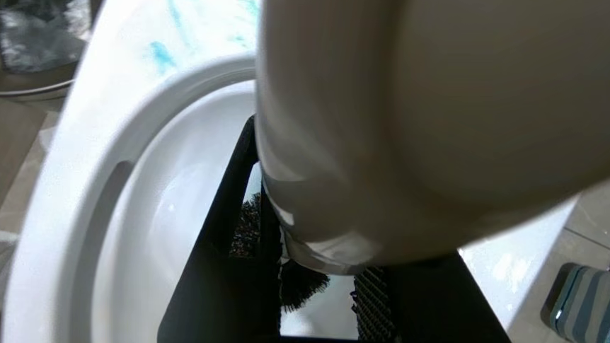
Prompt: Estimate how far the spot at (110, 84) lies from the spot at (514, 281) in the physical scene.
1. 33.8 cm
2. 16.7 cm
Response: 1. 33.8 cm

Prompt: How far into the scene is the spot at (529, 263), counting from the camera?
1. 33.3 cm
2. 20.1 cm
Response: 1. 33.3 cm

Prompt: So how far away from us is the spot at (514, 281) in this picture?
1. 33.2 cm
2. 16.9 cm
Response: 1. 33.2 cm

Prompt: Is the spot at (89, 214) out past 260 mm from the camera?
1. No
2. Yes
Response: 2. Yes

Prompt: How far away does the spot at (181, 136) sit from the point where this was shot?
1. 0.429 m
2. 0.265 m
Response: 1. 0.429 m

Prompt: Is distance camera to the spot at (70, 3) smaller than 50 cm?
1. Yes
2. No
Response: 2. No

